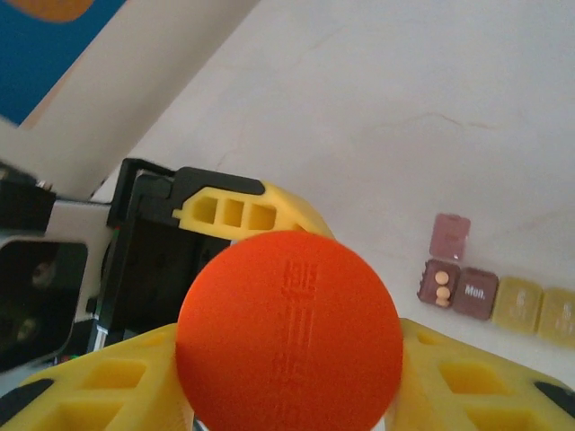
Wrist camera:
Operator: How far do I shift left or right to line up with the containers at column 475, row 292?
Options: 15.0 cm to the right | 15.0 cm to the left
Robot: 15.0 cm to the right
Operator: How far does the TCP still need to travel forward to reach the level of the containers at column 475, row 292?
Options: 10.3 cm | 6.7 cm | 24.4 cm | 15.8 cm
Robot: 15.8 cm
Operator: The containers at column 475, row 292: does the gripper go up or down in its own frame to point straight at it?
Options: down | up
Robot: down
